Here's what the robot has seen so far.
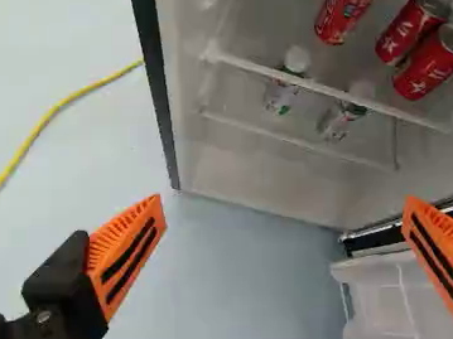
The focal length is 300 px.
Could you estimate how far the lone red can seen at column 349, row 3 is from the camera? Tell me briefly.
Somewhere near 34.9 centimetres.
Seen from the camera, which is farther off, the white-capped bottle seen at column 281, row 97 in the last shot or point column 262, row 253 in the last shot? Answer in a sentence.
The more distant is point column 262, row 253 in the last shot.
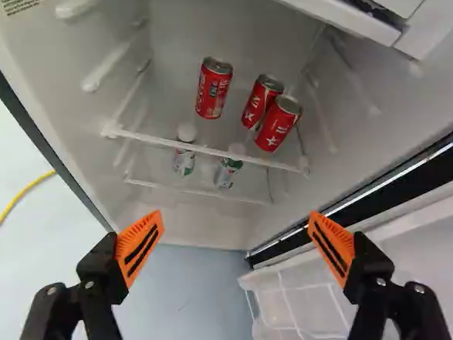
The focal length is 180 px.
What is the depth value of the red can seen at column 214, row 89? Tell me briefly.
Roughly 34.6 centimetres from the viewpoint.
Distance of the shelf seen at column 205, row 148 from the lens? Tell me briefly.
Depth: 35.4 centimetres.
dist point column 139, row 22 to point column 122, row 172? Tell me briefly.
About 30.9 centimetres.
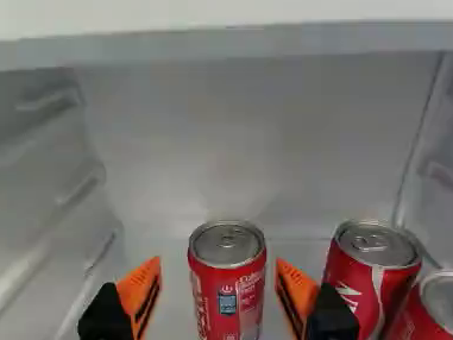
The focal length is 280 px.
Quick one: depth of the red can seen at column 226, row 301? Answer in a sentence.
It's roughly 18.4 centimetres from the lens.
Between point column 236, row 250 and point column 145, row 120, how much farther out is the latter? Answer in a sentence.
It's 14.3 centimetres deeper.
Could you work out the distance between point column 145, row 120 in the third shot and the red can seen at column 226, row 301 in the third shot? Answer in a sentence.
My estimate is 22.7 centimetres.
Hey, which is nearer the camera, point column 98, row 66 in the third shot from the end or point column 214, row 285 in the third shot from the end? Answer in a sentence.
Point column 214, row 285 in the third shot from the end is the nearer one.
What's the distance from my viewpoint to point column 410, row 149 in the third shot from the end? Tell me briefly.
Around 52.0 centimetres.
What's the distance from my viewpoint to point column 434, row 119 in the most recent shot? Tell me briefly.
About 31.5 centimetres.
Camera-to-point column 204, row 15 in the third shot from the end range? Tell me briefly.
Roughly 33.3 centimetres from the viewpoint.
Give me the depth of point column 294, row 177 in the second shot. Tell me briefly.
About 44.0 centimetres from the camera.
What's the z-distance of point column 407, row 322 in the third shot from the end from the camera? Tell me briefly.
Roughly 42.7 centimetres.
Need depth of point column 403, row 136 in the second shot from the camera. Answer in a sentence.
The camera is 21.5 centimetres from point column 403, row 136 in the second shot.
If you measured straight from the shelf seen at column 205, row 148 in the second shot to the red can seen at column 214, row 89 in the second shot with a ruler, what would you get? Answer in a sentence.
I get 11.0 centimetres.
